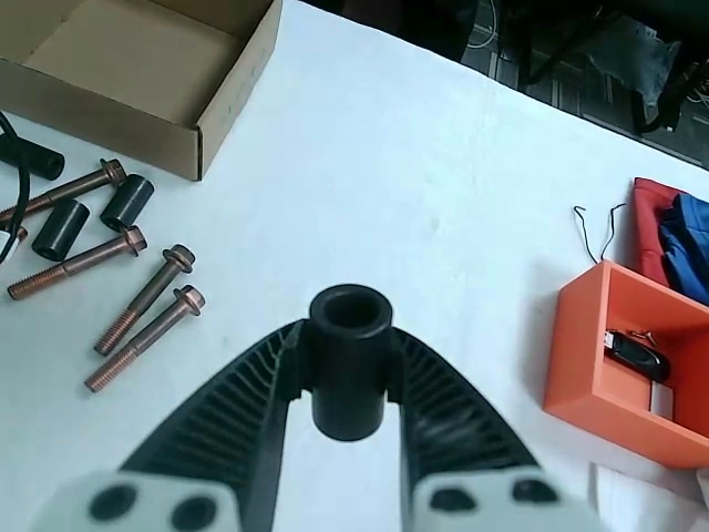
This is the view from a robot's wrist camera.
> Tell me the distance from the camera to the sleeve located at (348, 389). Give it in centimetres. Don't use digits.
fourteen centimetres
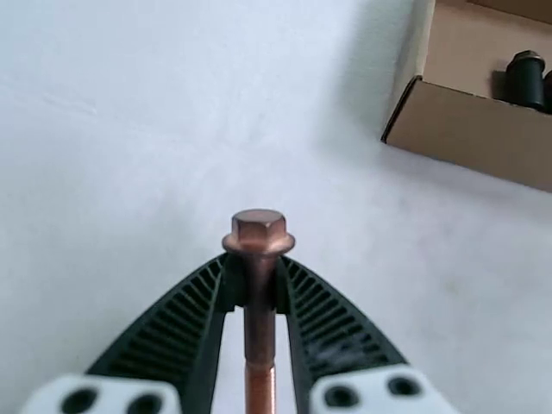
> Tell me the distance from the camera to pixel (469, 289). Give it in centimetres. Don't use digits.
nineteen centimetres
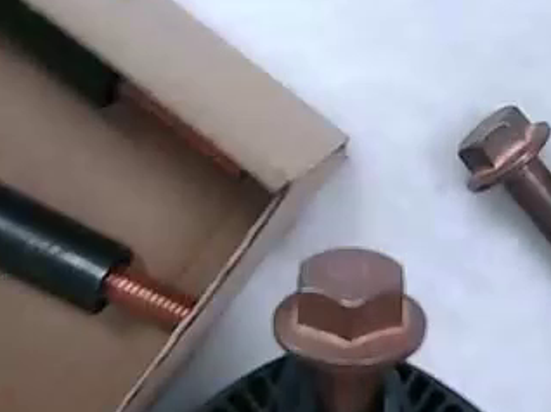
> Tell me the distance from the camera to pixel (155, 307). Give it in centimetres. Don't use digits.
nineteen centimetres
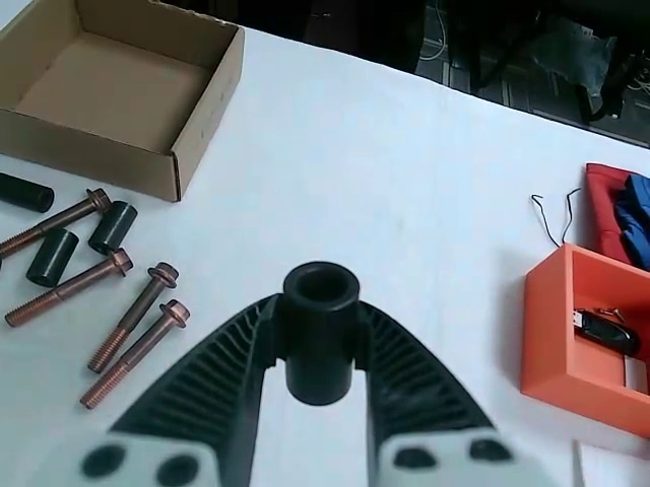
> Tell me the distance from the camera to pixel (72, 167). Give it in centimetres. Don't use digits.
thirty-three centimetres
